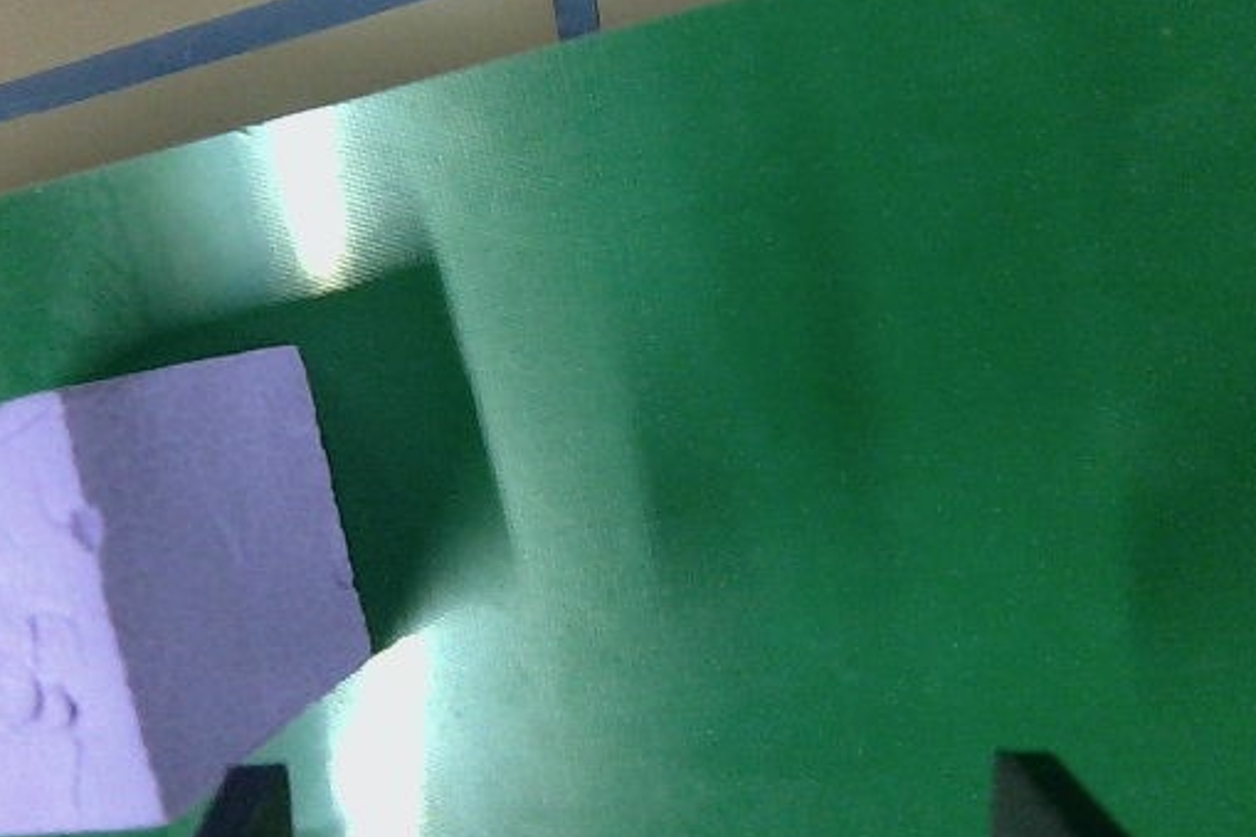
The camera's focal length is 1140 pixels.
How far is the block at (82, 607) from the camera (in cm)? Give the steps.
True size ~ 6.0 cm
Edge pixels: (34, 397), (134, 827)
Size in the image = sqrt((134 - 34)**2 + (827 - 397)**2) = 441 px
Depth = focal length * true size / size in the image = 1140 * 6.0 / 441 = 15.5 cm
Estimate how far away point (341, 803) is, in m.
0.212
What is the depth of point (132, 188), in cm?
21.4
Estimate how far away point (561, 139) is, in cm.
19.0
